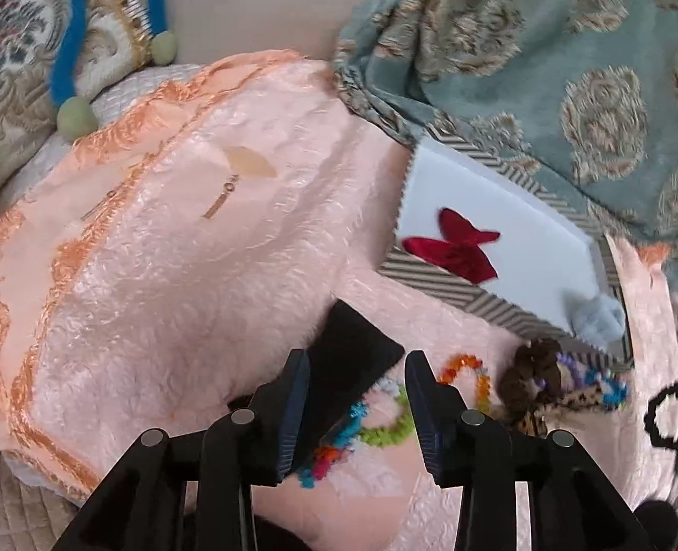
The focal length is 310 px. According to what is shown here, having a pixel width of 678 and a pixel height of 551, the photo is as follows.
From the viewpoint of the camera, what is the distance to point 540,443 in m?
0.062

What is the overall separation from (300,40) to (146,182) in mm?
394

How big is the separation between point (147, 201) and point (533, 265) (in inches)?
15.84

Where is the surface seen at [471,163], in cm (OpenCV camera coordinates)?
(17.0, -14.8, 36.0)

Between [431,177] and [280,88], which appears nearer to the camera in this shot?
[431,177]

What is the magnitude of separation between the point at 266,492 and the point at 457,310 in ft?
0.662

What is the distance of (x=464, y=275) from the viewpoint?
24.0 cm

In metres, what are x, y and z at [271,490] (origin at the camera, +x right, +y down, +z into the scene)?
(-0.043, 0.130, 0.153)

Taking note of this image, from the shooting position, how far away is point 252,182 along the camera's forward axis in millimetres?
283

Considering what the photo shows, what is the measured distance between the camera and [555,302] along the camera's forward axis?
28.5 centimetres

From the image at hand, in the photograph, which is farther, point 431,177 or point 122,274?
point 431,177

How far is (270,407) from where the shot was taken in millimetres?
80

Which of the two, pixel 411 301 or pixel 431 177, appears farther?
pixel 431 177

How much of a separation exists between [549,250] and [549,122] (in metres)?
0.235

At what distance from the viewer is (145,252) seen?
21.1cm

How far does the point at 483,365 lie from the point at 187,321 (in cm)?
22.0

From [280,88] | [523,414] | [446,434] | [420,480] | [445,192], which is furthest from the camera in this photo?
[280,88]

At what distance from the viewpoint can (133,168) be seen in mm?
252

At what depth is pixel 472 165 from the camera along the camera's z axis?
0.361 m

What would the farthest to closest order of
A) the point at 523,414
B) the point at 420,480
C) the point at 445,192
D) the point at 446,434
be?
the point at 445,192, the point at 523,414, the point at 420,480, the point at 446,434

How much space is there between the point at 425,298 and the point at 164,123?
33.8 centimetres

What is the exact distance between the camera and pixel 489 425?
0.221 ft

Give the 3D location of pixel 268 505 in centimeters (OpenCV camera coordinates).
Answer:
(-4.6, 13.9, 14.9)
